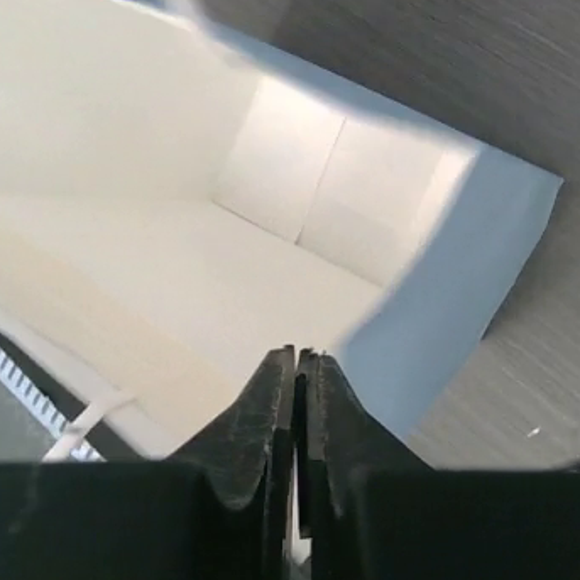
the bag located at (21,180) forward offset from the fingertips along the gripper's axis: 140 mm
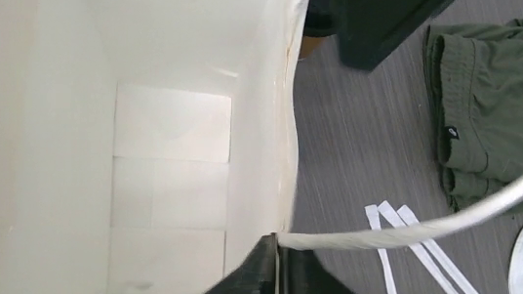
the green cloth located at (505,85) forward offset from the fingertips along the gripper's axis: 328 mm
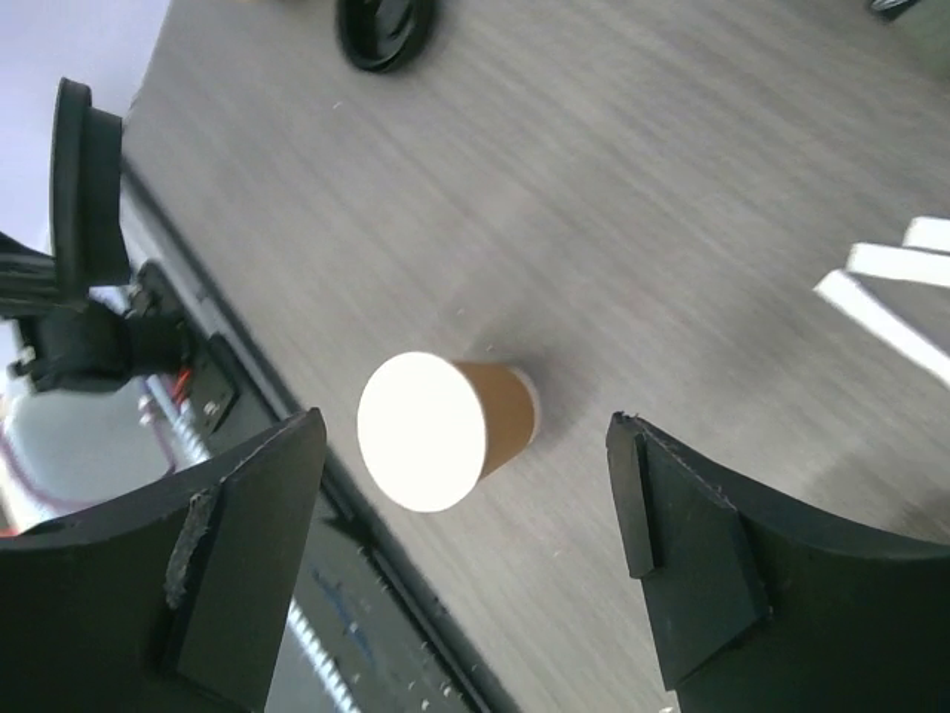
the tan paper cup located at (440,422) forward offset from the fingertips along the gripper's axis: 92 mm
